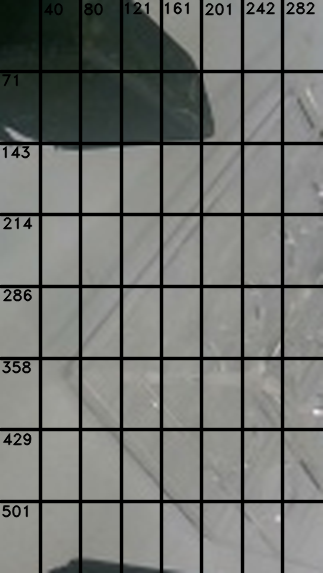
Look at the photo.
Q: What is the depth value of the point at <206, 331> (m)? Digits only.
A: 0.191
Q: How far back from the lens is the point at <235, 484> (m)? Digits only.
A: 0.194
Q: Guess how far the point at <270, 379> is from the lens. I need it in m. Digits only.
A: 0.146
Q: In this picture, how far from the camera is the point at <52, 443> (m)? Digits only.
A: 0.193
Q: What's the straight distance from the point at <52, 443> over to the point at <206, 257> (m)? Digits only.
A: 0.078
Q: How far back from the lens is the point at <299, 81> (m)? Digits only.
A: 0.280
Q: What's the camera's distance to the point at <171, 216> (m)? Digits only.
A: 0.229
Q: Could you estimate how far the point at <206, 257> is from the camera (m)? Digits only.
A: 0.228
